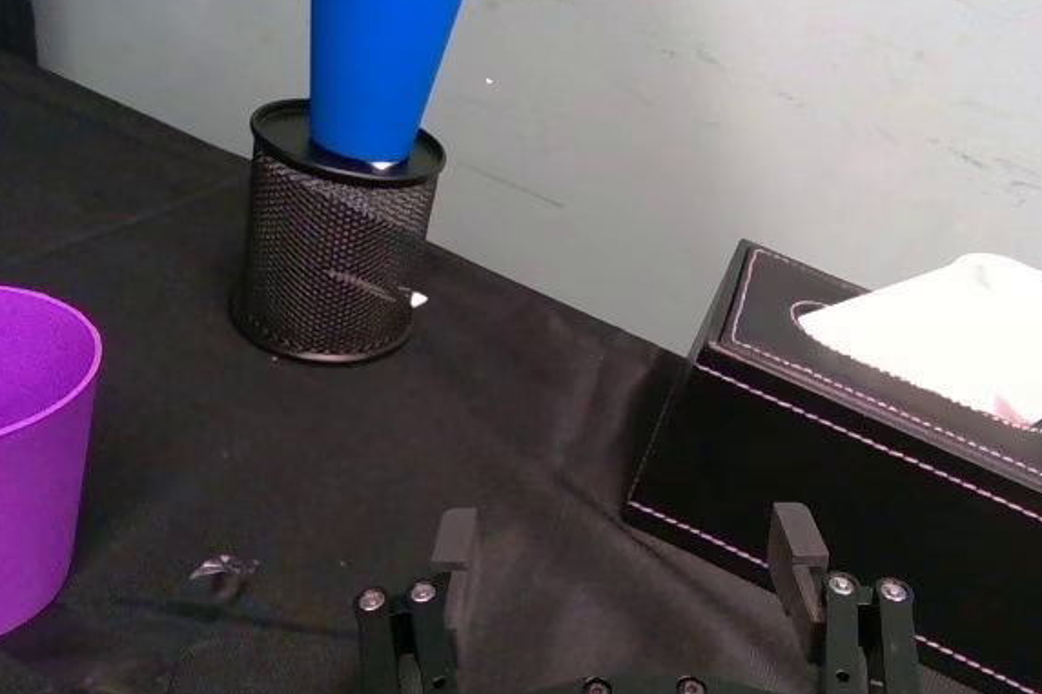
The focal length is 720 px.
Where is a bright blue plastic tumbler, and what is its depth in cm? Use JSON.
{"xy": [385, 0], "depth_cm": 26.4}
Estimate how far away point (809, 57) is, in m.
0.58
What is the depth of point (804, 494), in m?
0.27
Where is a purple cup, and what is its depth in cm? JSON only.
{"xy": [46, 347], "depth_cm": 19.5}
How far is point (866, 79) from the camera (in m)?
0.58
